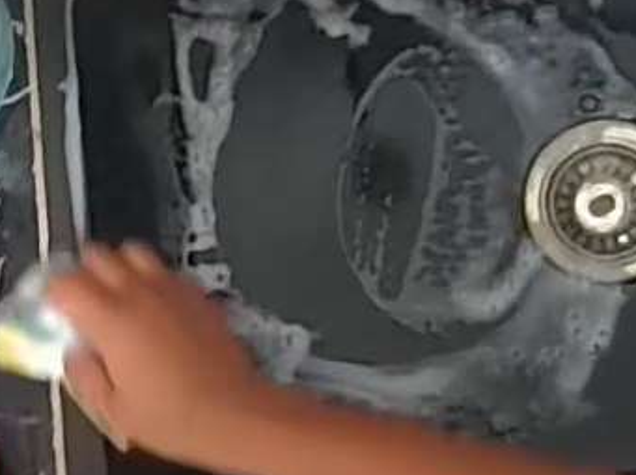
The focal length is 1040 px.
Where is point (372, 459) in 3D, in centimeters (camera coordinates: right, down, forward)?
(2.6, 10.5, 48.8)

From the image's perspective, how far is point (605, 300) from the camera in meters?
0.723

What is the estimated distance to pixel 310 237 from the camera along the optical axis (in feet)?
2.423

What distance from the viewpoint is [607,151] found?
29.48 inches

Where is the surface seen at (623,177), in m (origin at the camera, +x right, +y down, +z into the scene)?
(0.218, -0.042, 0.754)

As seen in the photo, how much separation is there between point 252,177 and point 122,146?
0.093m

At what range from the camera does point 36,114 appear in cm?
57.1

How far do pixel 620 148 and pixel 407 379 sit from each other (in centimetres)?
22.2

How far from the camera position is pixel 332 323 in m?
0.733

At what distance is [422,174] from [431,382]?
14.6cm

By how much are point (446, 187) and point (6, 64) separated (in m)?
0.318

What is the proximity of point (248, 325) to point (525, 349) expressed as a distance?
0.191 meters

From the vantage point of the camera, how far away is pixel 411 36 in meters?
0.750

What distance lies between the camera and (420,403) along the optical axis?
2.361ft

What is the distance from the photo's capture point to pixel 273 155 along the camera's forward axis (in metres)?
0.743

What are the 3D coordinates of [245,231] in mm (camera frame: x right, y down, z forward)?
(-52, -3, 739)

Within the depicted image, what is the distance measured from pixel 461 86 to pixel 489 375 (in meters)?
0.204

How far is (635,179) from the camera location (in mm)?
753
